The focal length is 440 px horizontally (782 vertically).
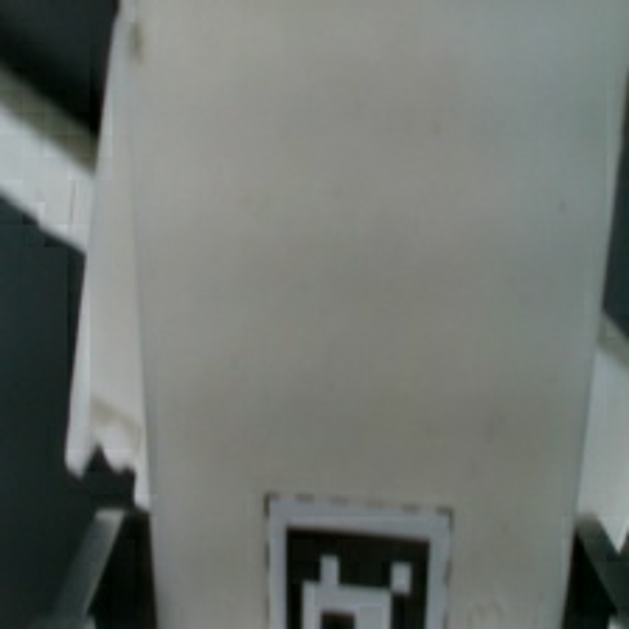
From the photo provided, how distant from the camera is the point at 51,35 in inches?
8.63

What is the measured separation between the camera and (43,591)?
0.287 metres

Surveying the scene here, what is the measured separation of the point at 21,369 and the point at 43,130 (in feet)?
0.319

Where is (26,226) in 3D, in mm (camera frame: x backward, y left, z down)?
(-239, 157, -25)

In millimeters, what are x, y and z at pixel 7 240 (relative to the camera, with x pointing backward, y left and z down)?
(-241, 169, -21)

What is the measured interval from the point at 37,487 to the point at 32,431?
0.071 feet

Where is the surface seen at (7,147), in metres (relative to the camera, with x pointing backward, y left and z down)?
(-0.200, 0.141, -0.041)

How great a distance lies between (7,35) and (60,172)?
0.060 metres

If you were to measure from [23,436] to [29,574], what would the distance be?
0.190 feet

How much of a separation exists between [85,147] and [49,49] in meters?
0.038

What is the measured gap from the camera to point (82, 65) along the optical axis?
221 mm

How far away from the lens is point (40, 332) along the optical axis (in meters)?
0.251

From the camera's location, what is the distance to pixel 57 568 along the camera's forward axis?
28.2 centimetres

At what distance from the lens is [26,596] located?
0.950 feet

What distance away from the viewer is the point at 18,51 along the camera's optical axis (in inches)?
8.73

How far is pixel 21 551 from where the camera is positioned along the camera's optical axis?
28.2 centimetres

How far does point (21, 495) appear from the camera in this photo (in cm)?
27.3
